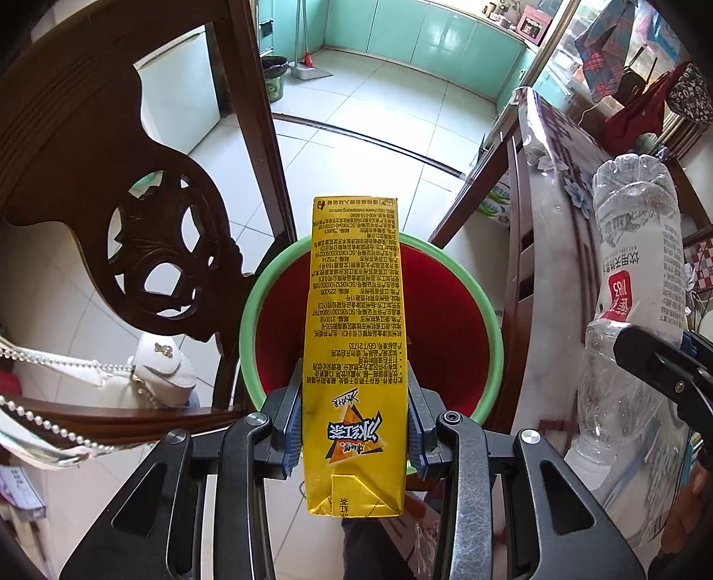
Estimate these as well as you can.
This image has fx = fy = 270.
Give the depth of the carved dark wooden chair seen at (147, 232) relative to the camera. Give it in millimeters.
It's roughly 178 millimeters from the lens.

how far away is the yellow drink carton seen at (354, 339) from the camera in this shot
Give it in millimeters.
Its depth is about 94 millimeters.

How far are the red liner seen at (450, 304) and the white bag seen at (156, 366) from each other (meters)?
Just about 0.344 meters.

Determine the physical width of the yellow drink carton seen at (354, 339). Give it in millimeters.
roughly 36 millimeters

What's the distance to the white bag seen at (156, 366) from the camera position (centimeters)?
About 24.4 centimeters from the camera.

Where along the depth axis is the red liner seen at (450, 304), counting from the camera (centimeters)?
Around 29.6 centimeters.

